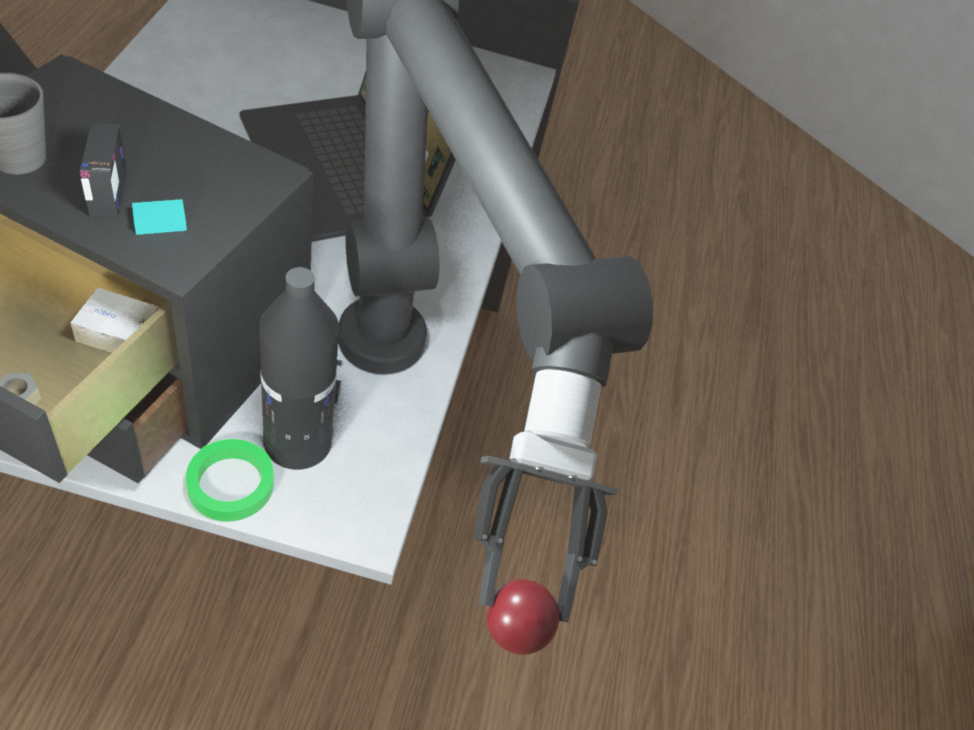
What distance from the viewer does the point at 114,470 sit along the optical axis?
3.696 ft

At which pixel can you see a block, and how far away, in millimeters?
(159,216), 1008 millimeters

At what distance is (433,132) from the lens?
1.48 m

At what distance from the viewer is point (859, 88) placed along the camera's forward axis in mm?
2959

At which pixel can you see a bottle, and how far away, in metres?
[298,374], 1.038 metres

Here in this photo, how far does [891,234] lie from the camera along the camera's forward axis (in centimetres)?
290.3

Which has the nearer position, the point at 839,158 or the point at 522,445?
the point at 522,445

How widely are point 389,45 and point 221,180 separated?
0.832 ft

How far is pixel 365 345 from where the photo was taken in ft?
4.24

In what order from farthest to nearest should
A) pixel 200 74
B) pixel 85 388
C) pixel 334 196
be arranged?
pixel 200 74, pixel 334 196, pixel 85 388

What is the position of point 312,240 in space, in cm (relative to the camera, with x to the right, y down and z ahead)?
(-27.1, -19.4, 144.4)

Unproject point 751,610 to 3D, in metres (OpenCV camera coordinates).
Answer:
(0.568, 0.528, 1.999)

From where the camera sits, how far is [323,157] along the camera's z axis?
1.56 m

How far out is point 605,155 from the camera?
9.556ft

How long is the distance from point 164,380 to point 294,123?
1.926 ft

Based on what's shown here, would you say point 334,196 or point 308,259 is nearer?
point 308,259

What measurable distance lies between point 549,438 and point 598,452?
4.417 feet

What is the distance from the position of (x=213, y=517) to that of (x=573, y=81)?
2.40 m

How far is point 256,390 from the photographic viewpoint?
125.8 cm
